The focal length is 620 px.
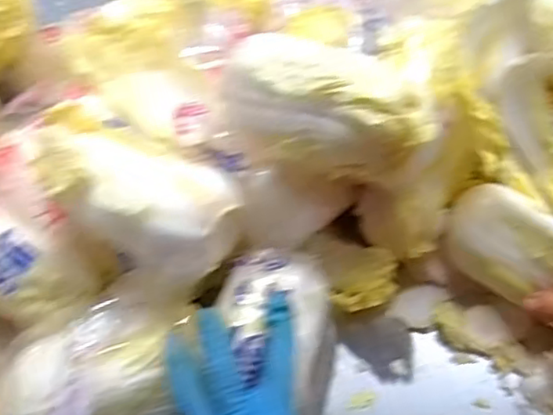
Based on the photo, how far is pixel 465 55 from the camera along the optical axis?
0.402 meters

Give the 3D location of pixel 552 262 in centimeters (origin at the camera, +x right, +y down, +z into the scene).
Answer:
(18.9, 3.8, 40.4)

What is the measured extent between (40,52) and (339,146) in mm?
263

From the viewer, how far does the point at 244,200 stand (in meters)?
0.410

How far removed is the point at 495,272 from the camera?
1.421 feet

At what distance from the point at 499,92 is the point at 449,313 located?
165 millimetres

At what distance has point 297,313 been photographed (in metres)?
0.403

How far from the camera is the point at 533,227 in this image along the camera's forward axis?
1.359ft

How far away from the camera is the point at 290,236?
43.3cm

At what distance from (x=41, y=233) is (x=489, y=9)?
0.334 meters

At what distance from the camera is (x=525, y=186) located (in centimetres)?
44.1

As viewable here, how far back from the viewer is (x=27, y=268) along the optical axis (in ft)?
1.448

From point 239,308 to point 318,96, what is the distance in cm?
14.9

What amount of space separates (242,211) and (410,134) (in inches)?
4.92

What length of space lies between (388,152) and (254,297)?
13.3 centimetres

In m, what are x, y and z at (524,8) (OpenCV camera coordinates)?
(0.171, -0.136, 0.418)

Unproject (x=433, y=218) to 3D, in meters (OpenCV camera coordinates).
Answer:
(0.117, 0.008, 0.450)

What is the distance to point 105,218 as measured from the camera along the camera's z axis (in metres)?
0.384
